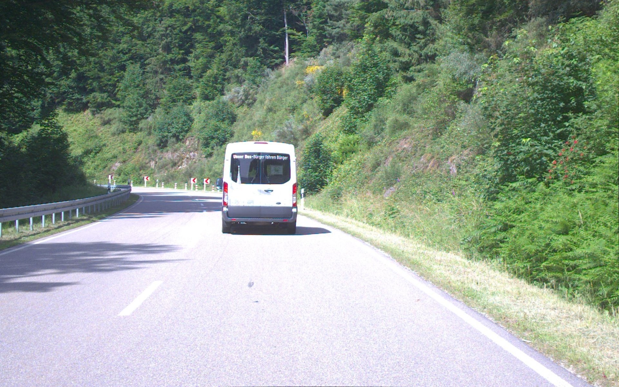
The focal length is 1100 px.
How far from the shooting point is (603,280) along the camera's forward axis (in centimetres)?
1451

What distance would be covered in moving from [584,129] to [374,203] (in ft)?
71.4

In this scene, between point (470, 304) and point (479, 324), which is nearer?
point (479, 324)

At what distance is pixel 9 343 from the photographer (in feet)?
33.2

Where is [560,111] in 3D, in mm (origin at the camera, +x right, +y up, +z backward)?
(5167, 1583, -22562)

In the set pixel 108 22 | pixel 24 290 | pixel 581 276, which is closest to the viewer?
pixel 24 290

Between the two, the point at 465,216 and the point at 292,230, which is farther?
the point at 292,230

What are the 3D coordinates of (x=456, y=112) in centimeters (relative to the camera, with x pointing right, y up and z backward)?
(756, 390, -5610)

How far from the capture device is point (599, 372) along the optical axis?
341 inches

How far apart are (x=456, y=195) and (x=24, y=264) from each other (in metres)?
17.4

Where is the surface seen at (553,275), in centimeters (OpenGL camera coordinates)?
(390, -135, -1752)

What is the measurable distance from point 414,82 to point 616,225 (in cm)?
5226

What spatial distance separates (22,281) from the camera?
1609cm

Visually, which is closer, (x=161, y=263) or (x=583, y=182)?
(x=161, y=263)

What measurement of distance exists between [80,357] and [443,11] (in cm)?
6313

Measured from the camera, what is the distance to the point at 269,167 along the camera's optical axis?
93.1 feet

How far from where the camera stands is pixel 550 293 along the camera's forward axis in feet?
51.6

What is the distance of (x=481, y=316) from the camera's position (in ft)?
40.3

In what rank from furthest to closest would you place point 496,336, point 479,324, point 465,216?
1. point 465,216
2. point 479,324
3. point 496,336

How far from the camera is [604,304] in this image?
1449 centimetres

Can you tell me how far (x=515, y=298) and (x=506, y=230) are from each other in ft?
27.2

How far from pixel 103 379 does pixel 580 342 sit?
4451mm

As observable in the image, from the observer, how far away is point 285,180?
93.0ft
